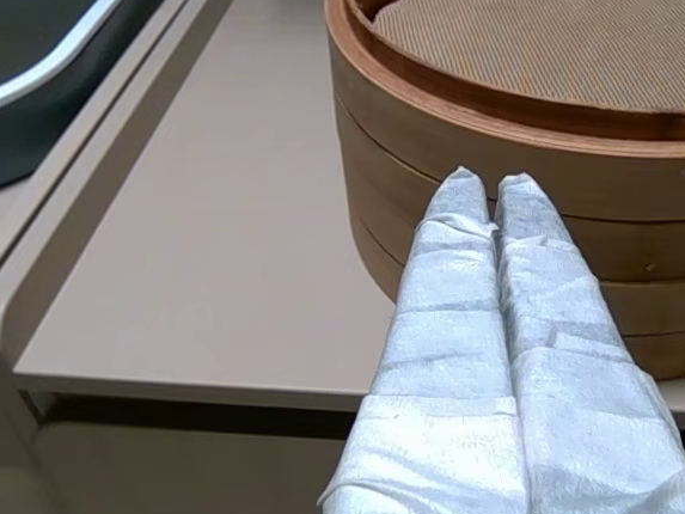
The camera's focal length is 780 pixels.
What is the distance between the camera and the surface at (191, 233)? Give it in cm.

42.6cm.

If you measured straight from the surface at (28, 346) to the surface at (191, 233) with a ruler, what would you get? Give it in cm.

9.6cm.

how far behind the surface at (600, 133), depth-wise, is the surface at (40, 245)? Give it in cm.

13.6cm.

